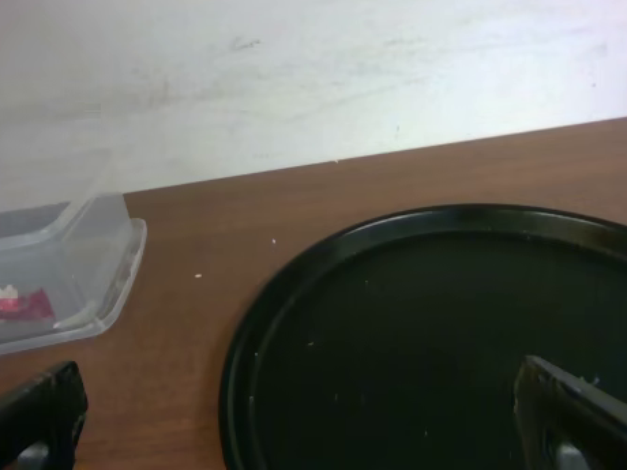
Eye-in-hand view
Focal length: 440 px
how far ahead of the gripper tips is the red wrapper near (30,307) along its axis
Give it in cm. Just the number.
23.1

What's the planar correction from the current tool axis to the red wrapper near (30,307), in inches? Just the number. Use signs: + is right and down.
[-9.0, 6.0]

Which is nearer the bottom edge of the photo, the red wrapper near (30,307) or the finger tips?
the finger tips

